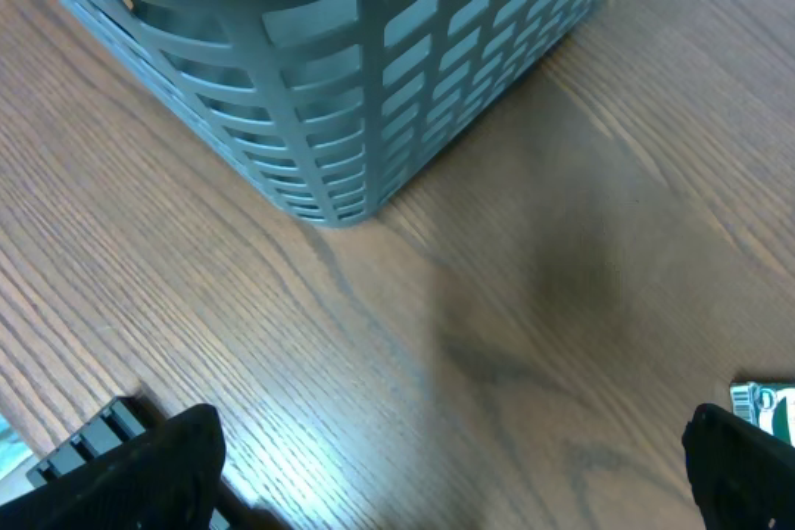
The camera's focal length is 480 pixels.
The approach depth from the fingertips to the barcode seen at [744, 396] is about 19.6 cm.
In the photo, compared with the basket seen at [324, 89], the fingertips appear lower.
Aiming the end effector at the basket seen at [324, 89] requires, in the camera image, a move up.
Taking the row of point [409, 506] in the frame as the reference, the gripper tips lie above it.
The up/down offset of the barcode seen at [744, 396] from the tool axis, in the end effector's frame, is 16.3 cm down.
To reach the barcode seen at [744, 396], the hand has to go right.
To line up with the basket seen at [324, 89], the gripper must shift left.
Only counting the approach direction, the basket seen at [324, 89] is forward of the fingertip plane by 10.7 cm.
